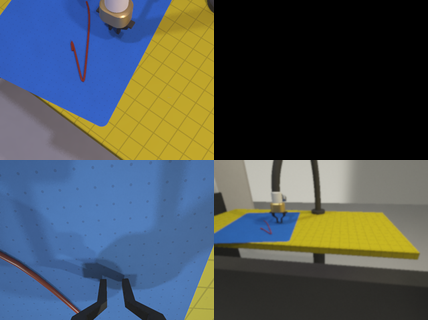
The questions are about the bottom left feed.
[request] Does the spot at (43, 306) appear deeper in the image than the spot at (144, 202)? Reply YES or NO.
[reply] YES.
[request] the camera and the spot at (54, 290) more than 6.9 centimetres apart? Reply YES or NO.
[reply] YES.
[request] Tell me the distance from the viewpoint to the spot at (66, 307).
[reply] I'd say 16.0 centimetres.
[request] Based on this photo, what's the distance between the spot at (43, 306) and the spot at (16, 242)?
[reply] roughly 8.8 centimetres
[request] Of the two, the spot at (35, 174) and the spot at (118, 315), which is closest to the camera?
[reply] The spot at (35, 174) is closest.
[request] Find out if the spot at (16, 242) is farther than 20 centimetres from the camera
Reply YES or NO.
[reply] NO.
